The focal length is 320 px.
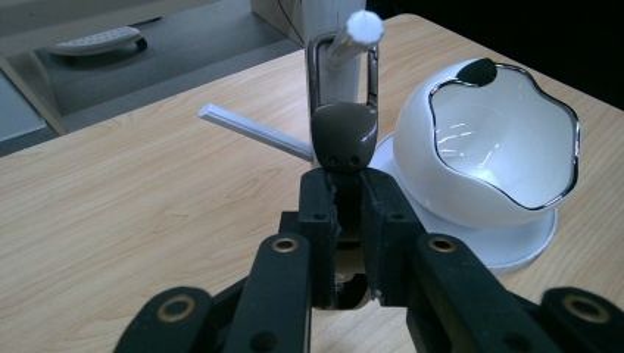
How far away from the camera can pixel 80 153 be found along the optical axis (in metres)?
0.340

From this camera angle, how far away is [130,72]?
145.4cm

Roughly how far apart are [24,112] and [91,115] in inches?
8.33

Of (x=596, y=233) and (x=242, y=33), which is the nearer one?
(x=596, y=233)

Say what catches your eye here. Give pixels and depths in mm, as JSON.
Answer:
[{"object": "dark carabiner clip", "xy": [342, 111], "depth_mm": 101}]

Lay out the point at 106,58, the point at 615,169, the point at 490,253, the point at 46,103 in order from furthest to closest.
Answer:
the point at 106,58, the point at 46,103, the point at 615,169, the point at 490,253

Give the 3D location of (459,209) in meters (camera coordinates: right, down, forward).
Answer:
(0.104, 0.024, 0.222)

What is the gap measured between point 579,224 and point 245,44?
5.290 feet

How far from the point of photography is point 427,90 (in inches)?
8.89

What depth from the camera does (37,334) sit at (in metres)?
0.225

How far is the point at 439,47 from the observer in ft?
1.573

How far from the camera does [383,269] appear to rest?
81 millimetres

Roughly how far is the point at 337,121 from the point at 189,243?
8.46 inches

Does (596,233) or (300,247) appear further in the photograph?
(596,233)

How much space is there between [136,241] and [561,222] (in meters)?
0.372

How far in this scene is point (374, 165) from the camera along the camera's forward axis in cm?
30.4

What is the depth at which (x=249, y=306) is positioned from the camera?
5.5cm

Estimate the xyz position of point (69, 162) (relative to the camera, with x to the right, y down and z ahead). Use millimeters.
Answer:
(-253, -14, 331)
